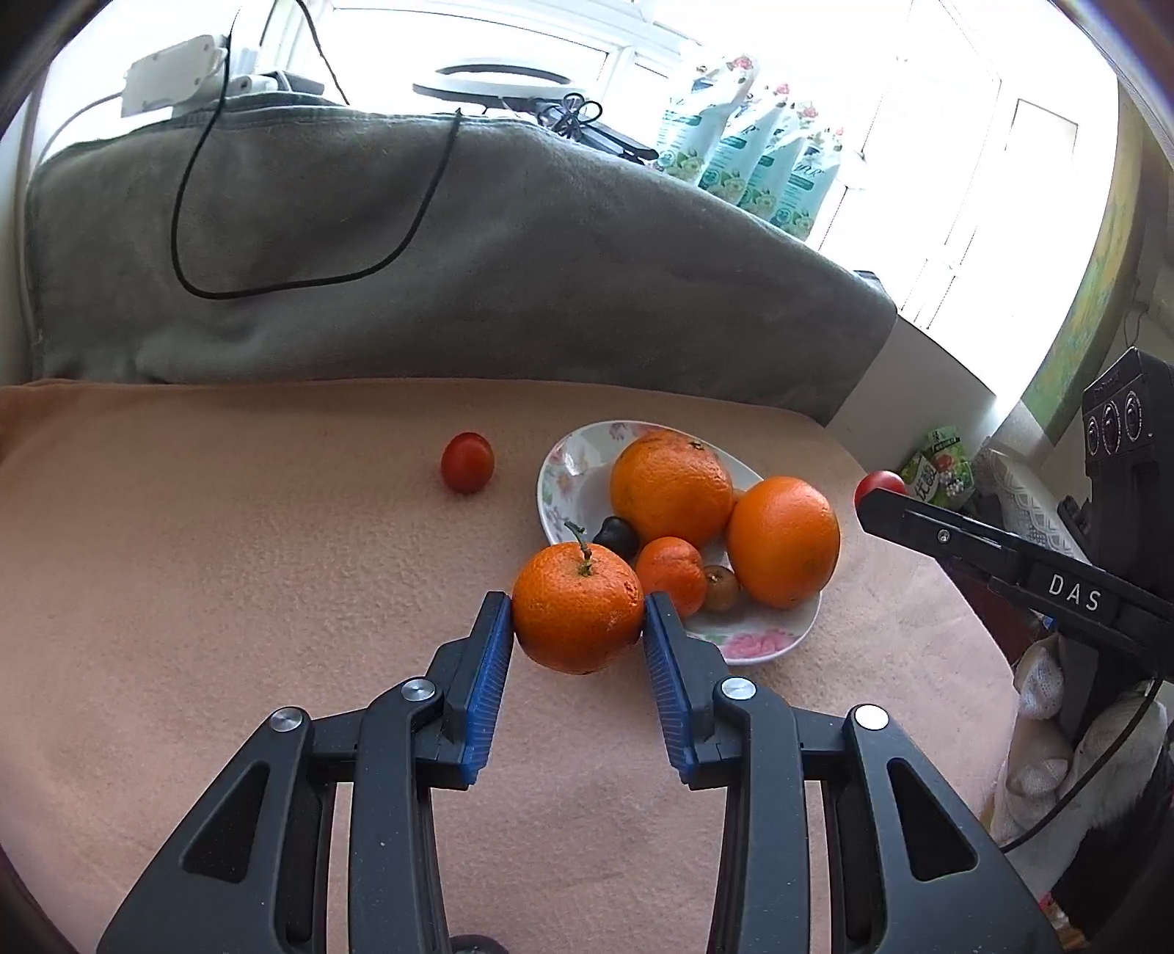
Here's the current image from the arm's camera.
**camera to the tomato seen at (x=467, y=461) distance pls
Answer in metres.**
approximately 0.237 metres

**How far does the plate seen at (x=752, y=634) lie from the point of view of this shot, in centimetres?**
approximately 20.8 centimetres

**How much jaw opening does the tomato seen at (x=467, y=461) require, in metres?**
approximately 0.029 metres

